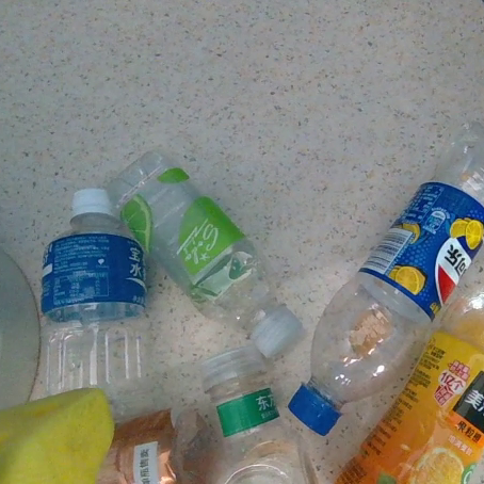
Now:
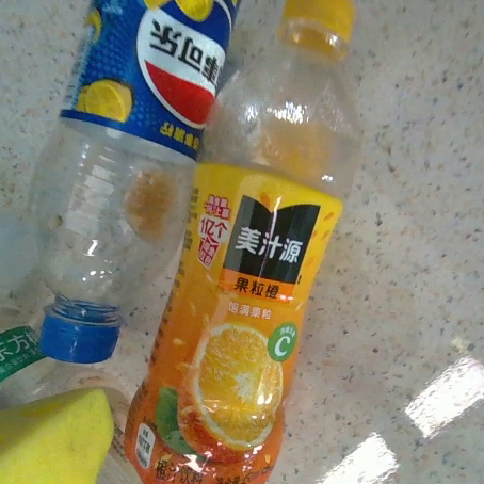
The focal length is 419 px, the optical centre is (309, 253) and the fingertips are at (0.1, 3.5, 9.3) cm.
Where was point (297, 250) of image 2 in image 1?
out of view
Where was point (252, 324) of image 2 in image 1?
[459, 455]
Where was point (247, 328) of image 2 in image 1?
[455, 457]
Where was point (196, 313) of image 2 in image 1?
[424, 433]
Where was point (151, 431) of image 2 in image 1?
out of view
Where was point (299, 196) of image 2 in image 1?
out of view
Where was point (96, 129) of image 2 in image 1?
[395, 292]
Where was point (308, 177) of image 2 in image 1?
out of view
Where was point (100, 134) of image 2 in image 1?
[396, 296]
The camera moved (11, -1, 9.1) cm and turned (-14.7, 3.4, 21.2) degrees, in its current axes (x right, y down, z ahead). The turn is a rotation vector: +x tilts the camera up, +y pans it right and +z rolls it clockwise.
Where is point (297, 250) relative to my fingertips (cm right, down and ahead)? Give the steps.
Match in image 1: out of view, so can't triangulate
Depth by eye ≈ 15.5 cm
Right of the camera = (x − centre x) × depth / focal length = (297 − 309) × 15.5 / 419 = -0.4 cm
Down from the camera = (y − centre y) × depth / focal length = (250 − 253) × 15.5 / 419 = -0.1 cm
Offset = (right, down, depth) − fingertips = (-0.4, -0.1, 15.5) − (0.1, 3.5, 9.3) = (-0.5, -3.6, 6.2) cm
Between the fingers? no
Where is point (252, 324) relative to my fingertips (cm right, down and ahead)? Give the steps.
Match in image 1: (459, 455)
Lens distortion: small
Corrected for the turn = (459, 455) rotated by (14.7, -3.4, -21.2) degrees = (461, 278)
Disparity in x = 461 − 252 = 209 px
Pixels from centre = 461 − 309 = 152 px
Depth = (focal length × move right − pixels from centre × move ahead) / disparity = (419 × 11 − 152 × 9.1) / 209 = (4609 − 1383.2) / 209 = 3225.8 / 209 = 15.4 cm
Right of the camera = (x − centre x) × depth / focal length = (252 − 309) × 15.4 / 419 = -2.1 cm
Down from the camera = (y − centre y) × depth / focal length = (324 − 253) × 15.4 / 419 = 2.6 cm
Offset = (right, down, depth) − fingertips = (-2.1, 2.6, 15.4) − (0.1, 3.5, 9.3) = (-2.2, -0.9, 6.1) cm
Between the fingers? no
